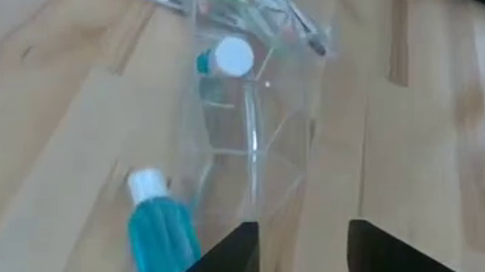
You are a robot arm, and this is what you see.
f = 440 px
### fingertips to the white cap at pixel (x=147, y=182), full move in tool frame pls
left by 86 millimetres, down by 50 millimetres, forward by 155 millimetres

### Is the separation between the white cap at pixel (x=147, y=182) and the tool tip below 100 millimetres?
nope

